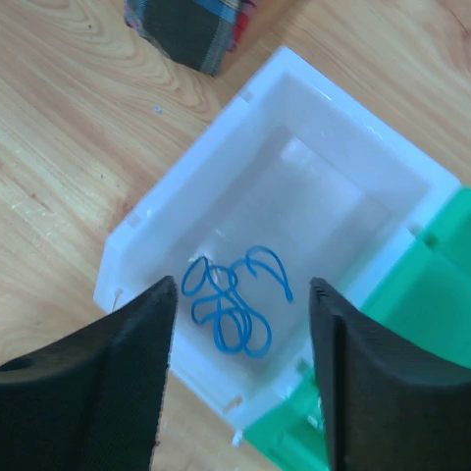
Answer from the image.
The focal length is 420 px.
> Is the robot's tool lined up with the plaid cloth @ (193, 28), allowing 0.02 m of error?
no
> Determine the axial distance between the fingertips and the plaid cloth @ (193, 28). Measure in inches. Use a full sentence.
For the fingertips to be even with the plaid cloth @ (193, 28), the arm must advance 6.2 in.
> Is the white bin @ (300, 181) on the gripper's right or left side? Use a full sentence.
To line up with the white bin @ (300, 181), the gripper must shift right.
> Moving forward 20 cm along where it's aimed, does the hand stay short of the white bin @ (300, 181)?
no
